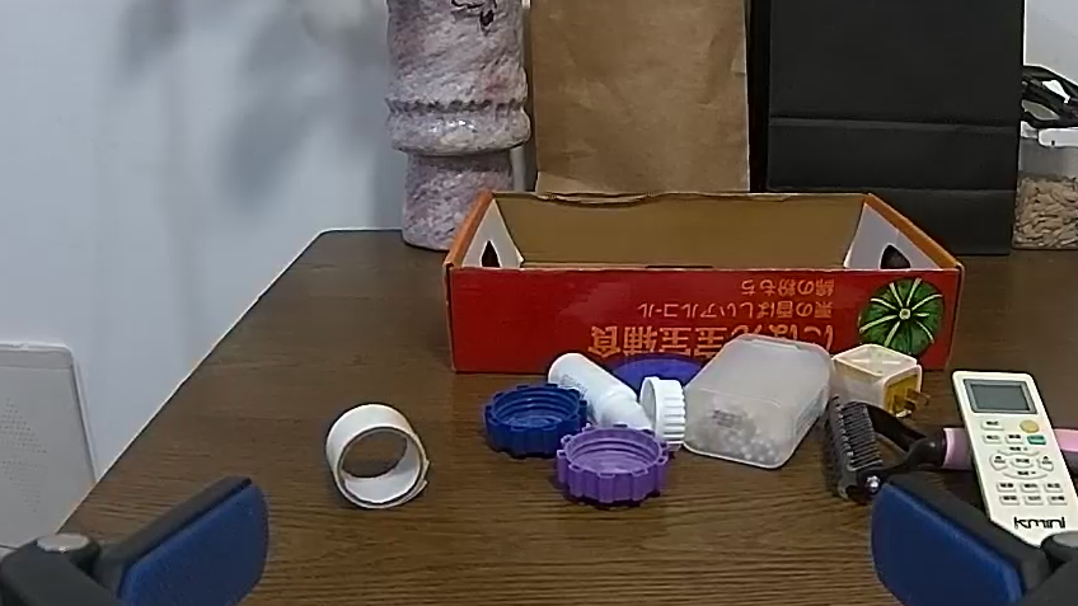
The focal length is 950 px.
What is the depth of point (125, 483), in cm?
44.9
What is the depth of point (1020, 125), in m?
0.835
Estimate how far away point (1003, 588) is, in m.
0.097
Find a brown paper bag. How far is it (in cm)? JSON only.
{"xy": [637, 53], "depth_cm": 87.9}
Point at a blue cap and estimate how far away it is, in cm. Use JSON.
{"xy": [524, 421], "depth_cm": 49.7}
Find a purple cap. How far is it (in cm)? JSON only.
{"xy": [601, 466], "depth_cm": 44.0}
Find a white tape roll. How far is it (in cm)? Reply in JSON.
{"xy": [389, 489], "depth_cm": 44.4}
